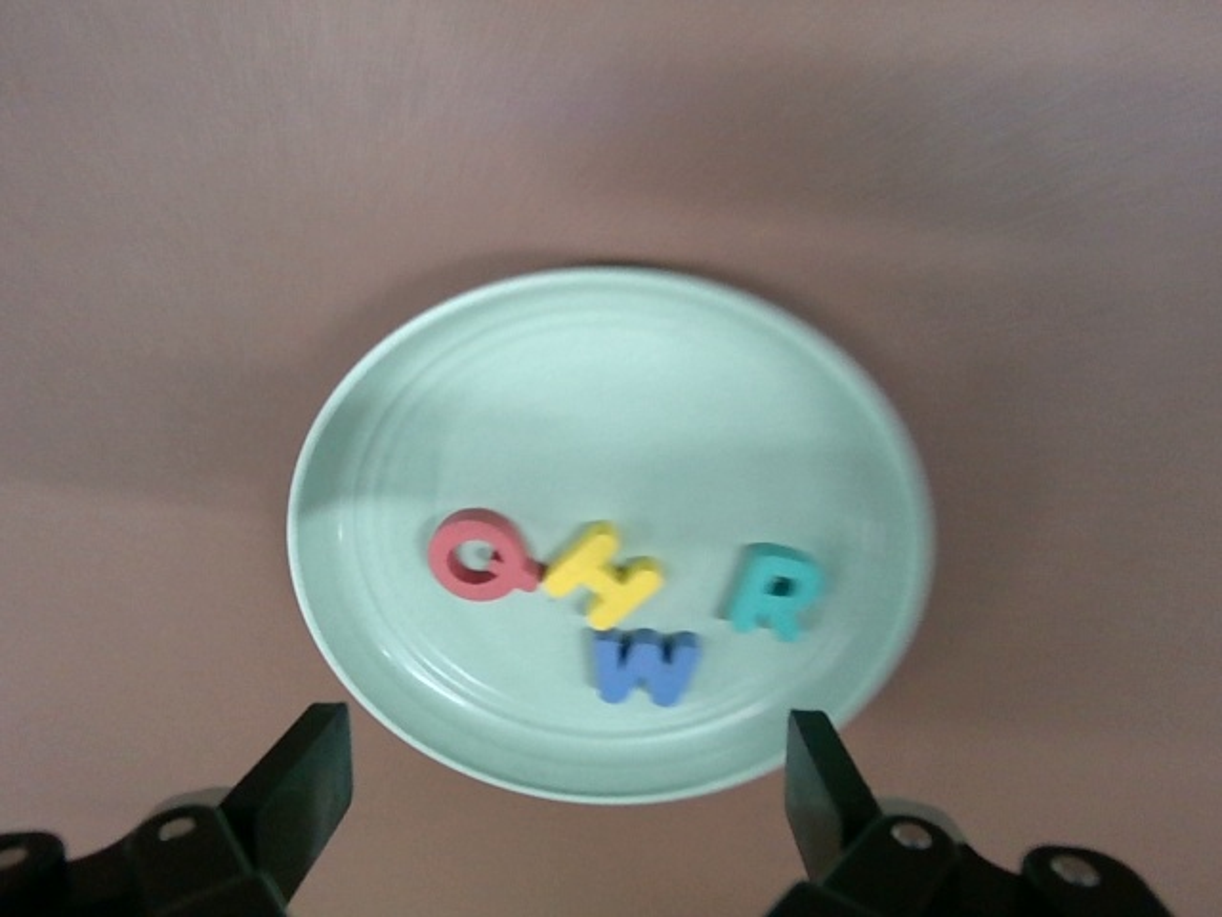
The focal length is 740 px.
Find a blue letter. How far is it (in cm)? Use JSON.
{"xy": [634, 658], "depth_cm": 26.9}
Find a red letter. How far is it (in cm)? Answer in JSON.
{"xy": [510, 572], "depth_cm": 25.3}
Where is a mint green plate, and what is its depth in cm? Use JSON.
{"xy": [655, 402], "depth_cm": 23.3}
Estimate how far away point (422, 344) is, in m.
0.212
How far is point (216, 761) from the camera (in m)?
0.314
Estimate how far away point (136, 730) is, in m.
0.307
